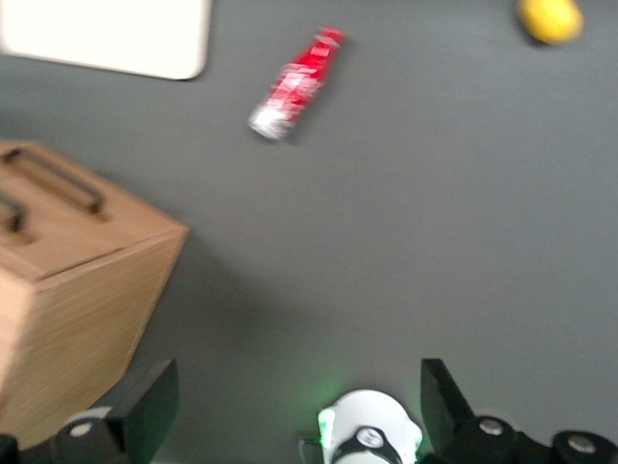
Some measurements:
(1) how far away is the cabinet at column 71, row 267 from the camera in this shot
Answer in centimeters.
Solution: 49.7 cm
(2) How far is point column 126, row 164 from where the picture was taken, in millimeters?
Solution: 756 mm
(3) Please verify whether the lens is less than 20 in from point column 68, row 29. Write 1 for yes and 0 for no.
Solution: 0
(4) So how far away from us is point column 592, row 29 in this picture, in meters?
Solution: 0.578 m
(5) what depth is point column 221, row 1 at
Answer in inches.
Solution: 26.1 in
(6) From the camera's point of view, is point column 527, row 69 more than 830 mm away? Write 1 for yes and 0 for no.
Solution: 0
